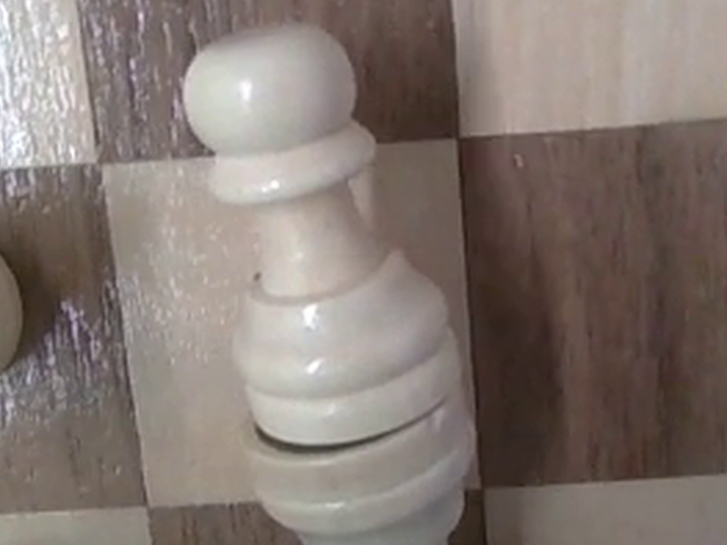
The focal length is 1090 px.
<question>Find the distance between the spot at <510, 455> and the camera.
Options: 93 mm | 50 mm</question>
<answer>93 mm</answer>
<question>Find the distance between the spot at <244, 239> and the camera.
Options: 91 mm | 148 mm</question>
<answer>91 mm</answer>
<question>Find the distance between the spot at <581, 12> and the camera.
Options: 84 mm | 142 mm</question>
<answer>84 mm</answer>
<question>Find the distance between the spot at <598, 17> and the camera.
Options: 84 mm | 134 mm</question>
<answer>84 mm</answer>
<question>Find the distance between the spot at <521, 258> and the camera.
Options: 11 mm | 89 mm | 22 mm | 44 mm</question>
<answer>89 mm</answer>
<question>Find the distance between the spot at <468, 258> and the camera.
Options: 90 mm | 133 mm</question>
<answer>90 mm</answer>
